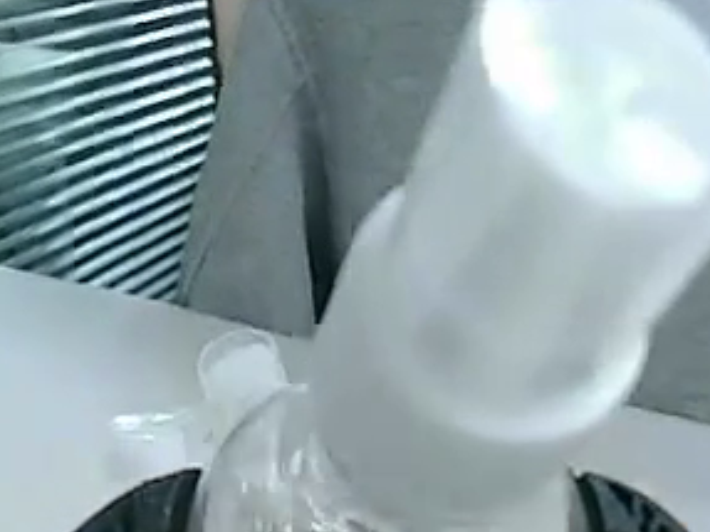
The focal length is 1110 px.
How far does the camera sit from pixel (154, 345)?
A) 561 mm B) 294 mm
A
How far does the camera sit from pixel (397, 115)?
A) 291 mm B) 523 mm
B
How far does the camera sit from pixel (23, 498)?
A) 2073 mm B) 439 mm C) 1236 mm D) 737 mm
B
